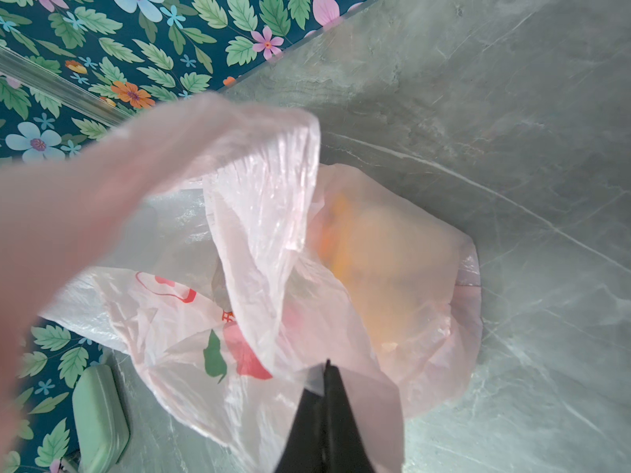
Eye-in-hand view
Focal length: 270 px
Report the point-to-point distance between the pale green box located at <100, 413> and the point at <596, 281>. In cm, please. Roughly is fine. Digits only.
69
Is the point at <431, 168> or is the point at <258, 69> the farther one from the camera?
point at <258, 69>
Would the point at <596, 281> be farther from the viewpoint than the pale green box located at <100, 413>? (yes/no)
no
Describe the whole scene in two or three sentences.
Thin, translucent plastic bags in white and pale pink lie on a grey marbled surface, with something yellow-orange showing through one of them. A dark blue fabric or sheet with leaves and flowers runs along the left side, where a small pale green case also sits. A dark gripper tip pokes in at the bottom, and a blurry pinkish shape fills the left edge.
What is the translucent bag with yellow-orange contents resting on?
It is resting on a grey marbled surface.
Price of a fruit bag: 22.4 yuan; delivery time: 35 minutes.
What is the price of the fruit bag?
The fruit bag costs 22.4 yuan.
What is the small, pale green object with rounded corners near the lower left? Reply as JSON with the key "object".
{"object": "case"}
